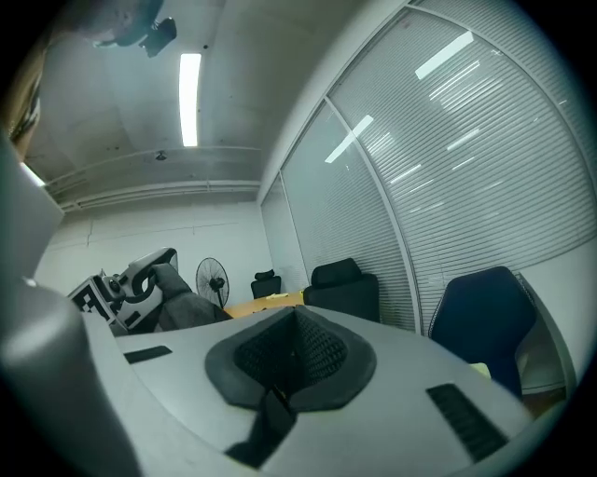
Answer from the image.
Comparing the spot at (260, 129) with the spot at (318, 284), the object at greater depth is the spot at (260, 129).
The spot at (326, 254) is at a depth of 1.26 metres.
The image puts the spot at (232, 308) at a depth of 1.31 metres.
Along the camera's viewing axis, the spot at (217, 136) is 2.03 metres out.
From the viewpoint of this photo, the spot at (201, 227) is 2.29 metres away.
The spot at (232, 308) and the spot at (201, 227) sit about 1.73 metres from each other.
